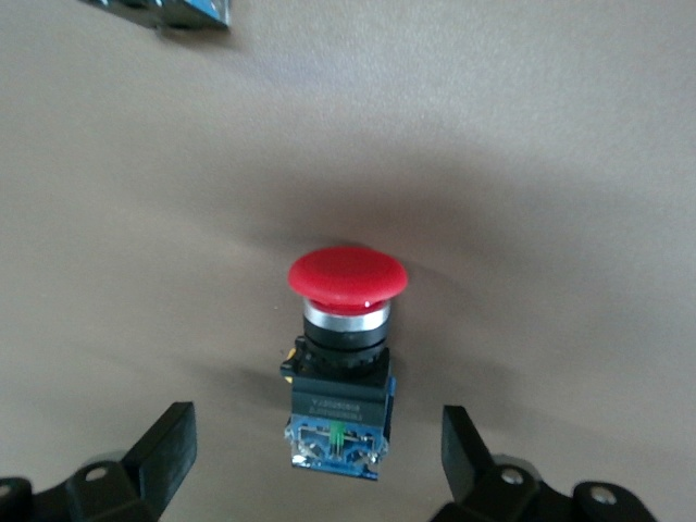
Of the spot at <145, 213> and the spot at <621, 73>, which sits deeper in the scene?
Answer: Of the spot at <145, 213> and the spot at <621, 73>, the camera is farther from the spot at <145, 213>.
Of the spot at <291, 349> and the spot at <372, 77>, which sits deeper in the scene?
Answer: Of the spot at <291, 349> and the spot at <372, 77>, the camera is farther from the spot at <291, 349>.
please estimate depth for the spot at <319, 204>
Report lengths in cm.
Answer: From where the picture was taken, the spot at <319, 204> is about 15.2 cm away.
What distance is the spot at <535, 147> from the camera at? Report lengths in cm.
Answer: Measured from the camera, the spot at <535, 147> is 13.6 cm away.
